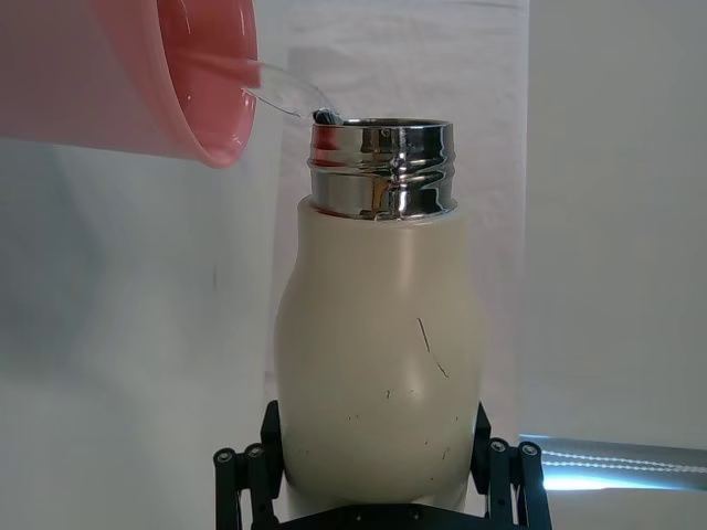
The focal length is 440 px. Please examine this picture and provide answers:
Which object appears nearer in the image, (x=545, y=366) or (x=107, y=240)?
(x=107, y=240)

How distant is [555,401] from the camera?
72.1cm

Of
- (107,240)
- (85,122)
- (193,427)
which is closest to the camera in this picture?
(85,122)

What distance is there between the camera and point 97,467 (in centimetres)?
20.0

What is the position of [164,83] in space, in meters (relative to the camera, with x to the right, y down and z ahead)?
(-0.040, -0.039, 0.090)

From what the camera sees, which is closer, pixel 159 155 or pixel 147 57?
pixel 147 57

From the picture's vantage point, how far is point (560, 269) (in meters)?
0.694

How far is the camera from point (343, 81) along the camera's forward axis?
577mm

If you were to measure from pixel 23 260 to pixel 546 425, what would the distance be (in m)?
0.767

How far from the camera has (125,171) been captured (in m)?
0.212

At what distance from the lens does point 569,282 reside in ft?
2.283

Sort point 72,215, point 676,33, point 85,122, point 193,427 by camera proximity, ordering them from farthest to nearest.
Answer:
point 676,33
point 193,427
point 72,215
point 85,122

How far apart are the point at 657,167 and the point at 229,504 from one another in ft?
2.490

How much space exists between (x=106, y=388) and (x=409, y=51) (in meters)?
0.544

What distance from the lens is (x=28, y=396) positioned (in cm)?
15.8

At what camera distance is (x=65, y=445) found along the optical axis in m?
0.179

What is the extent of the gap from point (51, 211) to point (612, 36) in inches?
29.87

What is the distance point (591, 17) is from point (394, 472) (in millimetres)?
754

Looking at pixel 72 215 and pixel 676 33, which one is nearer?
pixel 72 215

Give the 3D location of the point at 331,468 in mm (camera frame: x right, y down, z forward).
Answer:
(-8, 61, 134)

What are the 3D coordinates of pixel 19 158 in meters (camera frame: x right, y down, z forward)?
(-0.118, -0.040, 0.150)

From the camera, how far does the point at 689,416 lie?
71.2 centimetres

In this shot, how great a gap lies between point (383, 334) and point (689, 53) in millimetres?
795
